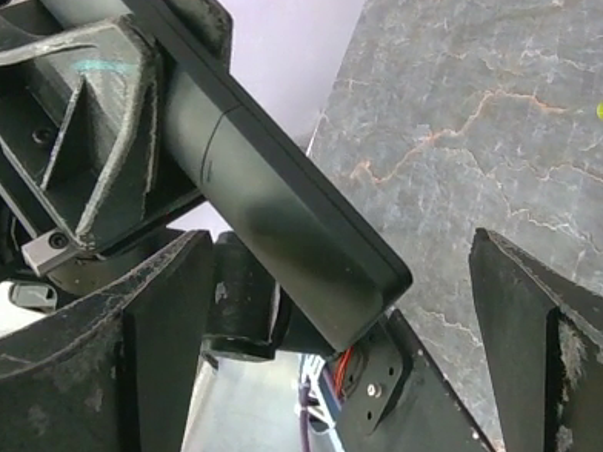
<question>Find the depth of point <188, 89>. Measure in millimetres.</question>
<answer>141 mm</answer>
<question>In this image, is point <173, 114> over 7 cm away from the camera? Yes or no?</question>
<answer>Yes</answer>
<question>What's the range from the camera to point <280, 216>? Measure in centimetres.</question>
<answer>13.8 cm</answer>
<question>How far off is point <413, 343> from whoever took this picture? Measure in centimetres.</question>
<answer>42.8 cm</answer>
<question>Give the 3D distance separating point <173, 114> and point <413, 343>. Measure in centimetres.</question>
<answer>31.9 cm</answer>
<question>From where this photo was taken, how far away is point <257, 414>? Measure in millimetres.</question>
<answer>657 mm</answer>
